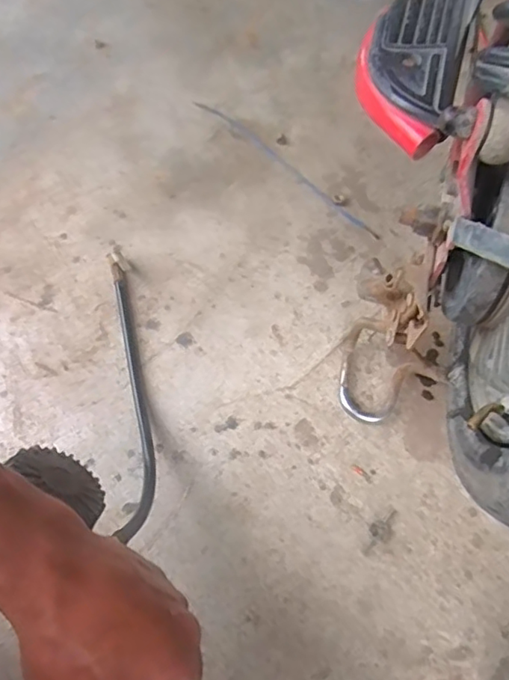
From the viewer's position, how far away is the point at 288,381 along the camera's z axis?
0.56 meters

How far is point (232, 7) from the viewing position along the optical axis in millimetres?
807

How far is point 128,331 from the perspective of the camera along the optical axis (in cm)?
58.3

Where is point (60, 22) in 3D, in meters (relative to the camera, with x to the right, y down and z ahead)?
(-0.274, -0.448, 0.793)

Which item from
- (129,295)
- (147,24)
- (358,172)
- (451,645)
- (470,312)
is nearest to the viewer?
(470,312)

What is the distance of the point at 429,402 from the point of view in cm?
56.2

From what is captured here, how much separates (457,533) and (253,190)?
1.421 feet

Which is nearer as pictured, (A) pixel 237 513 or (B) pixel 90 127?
(A) pixel 237 513

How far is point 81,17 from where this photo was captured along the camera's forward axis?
79.7 cm

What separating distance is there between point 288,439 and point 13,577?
0.32m

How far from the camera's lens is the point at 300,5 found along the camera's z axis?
0.83 m

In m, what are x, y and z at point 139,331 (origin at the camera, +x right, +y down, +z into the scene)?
(-0.121, -0.009, 0.583)

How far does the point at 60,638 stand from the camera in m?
0.26

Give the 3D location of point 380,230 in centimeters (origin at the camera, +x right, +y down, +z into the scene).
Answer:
(14.7, -12.7, 64.7)

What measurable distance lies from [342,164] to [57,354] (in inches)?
16.06

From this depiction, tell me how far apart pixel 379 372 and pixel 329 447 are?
9.5 cm

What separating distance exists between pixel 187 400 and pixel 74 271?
200mm

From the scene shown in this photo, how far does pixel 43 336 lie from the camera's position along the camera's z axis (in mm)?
581

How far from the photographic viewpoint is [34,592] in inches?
10.04

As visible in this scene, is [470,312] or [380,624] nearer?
[470,312]

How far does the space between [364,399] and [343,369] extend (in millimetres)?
37

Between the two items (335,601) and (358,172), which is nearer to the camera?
(335,601)

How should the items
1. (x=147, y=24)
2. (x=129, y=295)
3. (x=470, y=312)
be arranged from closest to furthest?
(x=470, y=312)
(x=129, y=295)
(x=147, y=24)
